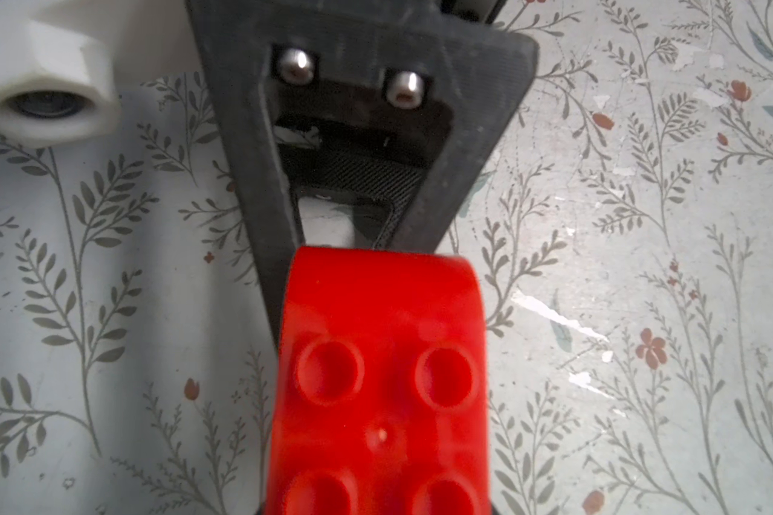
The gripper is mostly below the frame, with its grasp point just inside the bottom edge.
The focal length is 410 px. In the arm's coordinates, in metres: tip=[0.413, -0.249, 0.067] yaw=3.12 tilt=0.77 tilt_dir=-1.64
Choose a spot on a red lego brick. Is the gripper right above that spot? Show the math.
Red lego brick: at (379, 467)
Where the gripper would land: (373, 507)
Error right in the image ≈ -0.001 m
Error up in the image ≈ 0.012 m
Image right, in the arm's axes = (cos(yaw), sin(yaw)) = (cos(3.12), sin(3.12)) = (-1.000, 0.022)
Image up, in the arm's axes = (-sin(yaw), cos(yaw)) = (-0.022, -1.000)
Move = error right * image right + error up * image up = -0.001 * (-1.000, 0.022) + 0.012 * (-0.022, -1.000) = (0.001, -0.012) m
Target = tip + move = (0.413, -0.249) + (0.001, -0.012) = (0.414, -0.261) m
Distance to move = sqrt(0.001^2 + (-0.012)^2) = 0.012 m
Lined up (within 0.02 m)? 0.012 < 0.02, so yes
